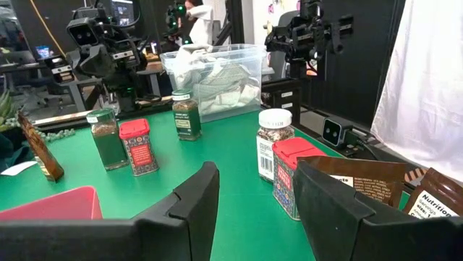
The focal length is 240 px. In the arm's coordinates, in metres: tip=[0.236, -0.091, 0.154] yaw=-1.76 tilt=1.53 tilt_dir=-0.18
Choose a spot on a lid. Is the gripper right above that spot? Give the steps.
Lid: at (273, 117)
Spot straight below the gripper: below the picture
Gap right in the picture ≈ 0.044 m
Gap up in the picture ≈ 0.239 m
Picture right, in the arm's axes = (cos(yaw), sin(yaw)) = (cos(-1.76), sin(-1.76)) = (-0.188, -0.982)
Picture up, in the arm's axes = (-sin(yaw), cos(yaw)) = (0.982, -0.188)
Move = gap right * picture right + gap up * picture up = 0.044 * (-0.188, -0.982) + 0.239 * (0.982, -0.188) = (0.226, -0.088) m
Goal = tip + move = (0.236, -0.091) + (0.226, -0.088) = (0.462, -0.179) m
Distance to move = sqrt(0.226^2 + (-0.088)^2) = 0.243 m
Lined up (within 0.02 m)? 0.243 >= 0.02, so no
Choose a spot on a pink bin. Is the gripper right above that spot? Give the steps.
Pink bin: at (74, 204)
Spot straight below the gripper: below the picture
Gap right in the picture ≈ -0.209 m
Gap up in the picture ≈ 0.128 m
Picture right, in the arm's axes = (cos(yaw), sin(yaw)) = (cos(-1.76), sin(-1.76)) = (-0.188, -0.982)
Picture up, in the arm's axes = (-sin(yaw), cos(yaw)) = (0.982, -0.188)
Move = gap right * picture right + gap up * picture up = -0.209 * (-0.188, -0.982) + 0.128 * (0.982, -0.188) = (0.165, 0.181) m
Goal = tip + move = (0.236, -0.091) + (0.165, 0.181) = (0.401, 0.090) m
Distance to move = sqrt(0.165^2 + 0.181^2) = 0.245 m
Lined up (within 0.02 m)? 0.245 >= 0.02, so no
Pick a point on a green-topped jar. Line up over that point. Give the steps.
Green-topped jar: at (185, 109)
Spot straight below the gripper: below the picture
Gap right in the picture ≈ -0.126 m
Gap up in the picture ≈ 0.408 m
Picture right, in the arm's axes = (cos(yaw), sin(yaw)) = (cos(-1.76), sin(-1.76)) = (-0.188, -0.982)
Picture up, in the arm's axes = (-sin(yaw), cos(yaw)) = (0.982, -0.188)
Move = gap right * picture right + gap up * picture up = -0.126 * (-0.188, -0.982) + 0.408 * (0.982, -0.188) = (0.424, 0.047) m
Goal = tip + move = (0.236, -0.091) + (0.424, 0.047) = (0.660, -0.044) m
Distance to move = sqrt(0.424^2 + 0.047^2) = 0.427 m
Lined up to begin with (within 0.02 m)? 0.427 >= 0.02, so no
